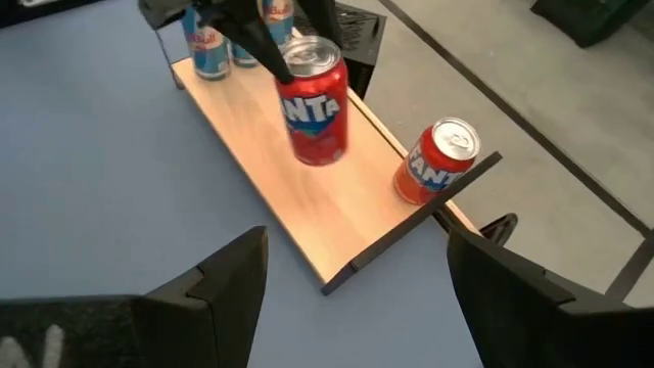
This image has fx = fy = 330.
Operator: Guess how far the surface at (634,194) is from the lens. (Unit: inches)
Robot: Roughly 65.2 inches.
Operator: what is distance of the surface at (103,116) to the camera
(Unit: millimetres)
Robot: That's 488 millimetres.
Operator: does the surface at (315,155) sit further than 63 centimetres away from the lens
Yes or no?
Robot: No.
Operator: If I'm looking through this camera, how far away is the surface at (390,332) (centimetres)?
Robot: 41.7 centimetres from the camera.
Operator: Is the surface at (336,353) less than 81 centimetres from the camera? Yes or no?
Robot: Yes.
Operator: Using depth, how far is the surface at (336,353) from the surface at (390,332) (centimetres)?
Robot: Around 7.3 centimetres, point to point.
